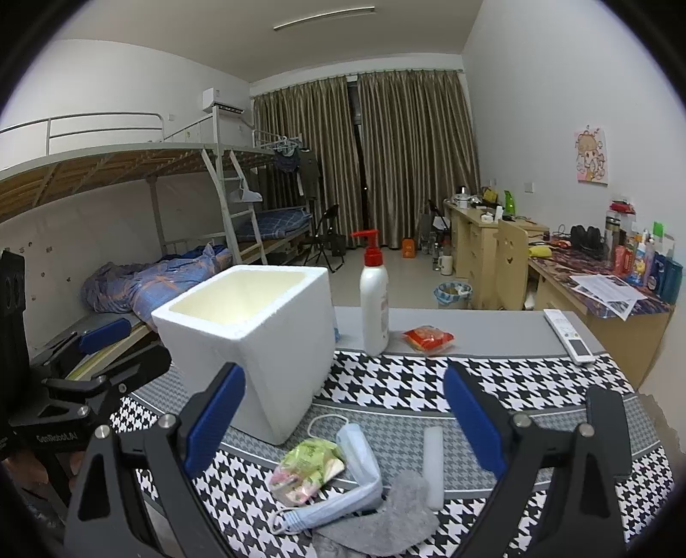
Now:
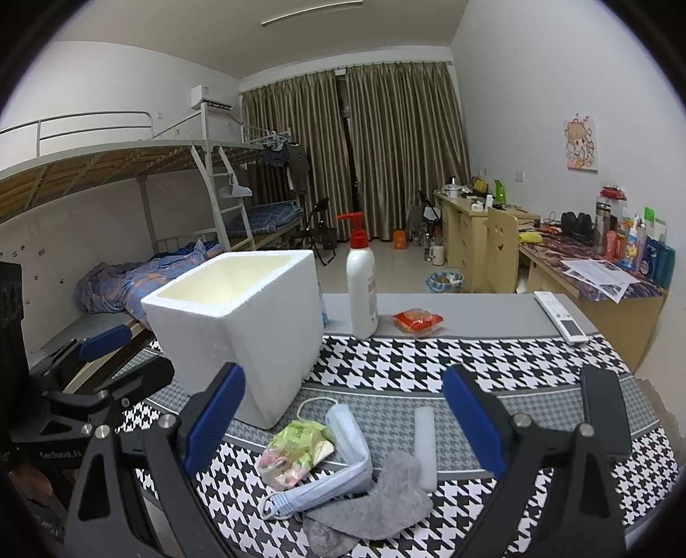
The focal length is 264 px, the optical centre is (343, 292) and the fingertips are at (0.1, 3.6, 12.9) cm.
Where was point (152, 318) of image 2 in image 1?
[163, 331]
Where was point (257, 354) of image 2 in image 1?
[270, 373]
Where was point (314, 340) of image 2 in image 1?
[326, 356]
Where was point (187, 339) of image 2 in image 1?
[199, 356]
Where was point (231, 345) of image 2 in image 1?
[245, 365]
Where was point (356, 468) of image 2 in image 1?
[368, 488]
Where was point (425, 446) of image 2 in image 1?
[433, 466]
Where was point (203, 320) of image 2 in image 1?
[218, 341]
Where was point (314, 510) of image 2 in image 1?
[324, 526]
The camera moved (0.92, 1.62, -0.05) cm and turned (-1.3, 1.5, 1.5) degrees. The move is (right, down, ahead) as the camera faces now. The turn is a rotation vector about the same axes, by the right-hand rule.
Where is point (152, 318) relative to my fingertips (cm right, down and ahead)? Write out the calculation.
Match in image 1: (163, 331)
Lens distortion: too large to triangulate
Depth ≈ 25.4 cm
Right of the camera ≈ -22.9 cm
Down from the camera ≈ 3.1 cm
From the fingertips = (right, down, depth) - fingertips = (-22.9, 3.1, 25.4) - (0.1, 3.6, 12.9) = (-23.0, -0.5, 12.5) cm
Between the fingers? no
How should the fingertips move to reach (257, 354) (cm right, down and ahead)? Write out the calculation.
Match in image 1: (270, 373)
Lens distortion: too large to triangulate
Depth ≈ 24.0 cm
Right of the camera ≈ -8.3 cm
Down from the camera ≈ 5.9 cm
From the fingertips = (right, down, depth) - fingertips = (-8.3, 5.9, 24.0) - (0.1, 3.6, 12.9) = (-8.4, 2.3, 11.1) cm
Between the fingers? no
